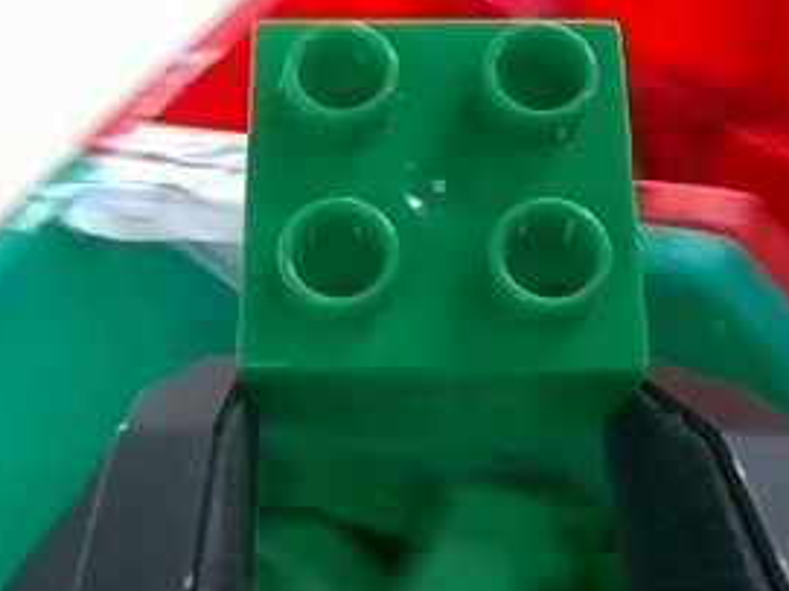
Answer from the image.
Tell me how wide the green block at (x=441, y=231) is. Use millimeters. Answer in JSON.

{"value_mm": 30}

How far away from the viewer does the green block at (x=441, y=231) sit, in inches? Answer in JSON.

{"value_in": 3.5}

